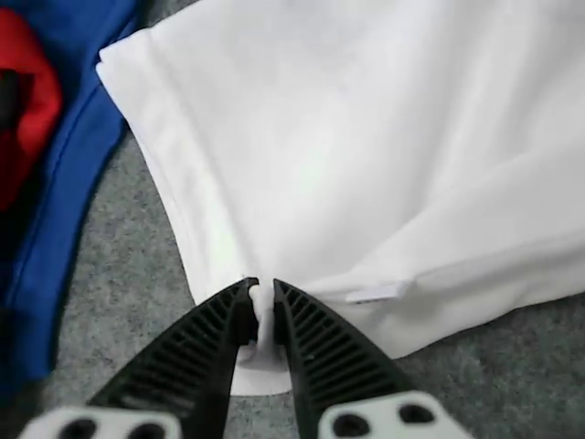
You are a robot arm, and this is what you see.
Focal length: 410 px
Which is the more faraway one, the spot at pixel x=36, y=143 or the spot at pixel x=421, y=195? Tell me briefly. The spot at pixel x=36, y=143.
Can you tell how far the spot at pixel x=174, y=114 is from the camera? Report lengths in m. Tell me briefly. 0.157 m or so.
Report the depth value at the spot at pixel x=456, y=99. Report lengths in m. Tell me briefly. About 0.137 m from the camera.
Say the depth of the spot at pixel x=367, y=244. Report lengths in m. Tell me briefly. 0.136 m or so.
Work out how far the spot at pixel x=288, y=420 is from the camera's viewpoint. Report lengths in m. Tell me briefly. Somewhere near 0.144 m.
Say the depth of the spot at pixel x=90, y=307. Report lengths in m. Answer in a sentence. The spot at pixel x=90, y=307 sits about 0.162 m away.
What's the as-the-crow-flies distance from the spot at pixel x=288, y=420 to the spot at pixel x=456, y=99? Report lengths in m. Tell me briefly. ~0.122 m
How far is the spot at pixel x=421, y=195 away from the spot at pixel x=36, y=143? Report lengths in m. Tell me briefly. Just about 0.146 m.
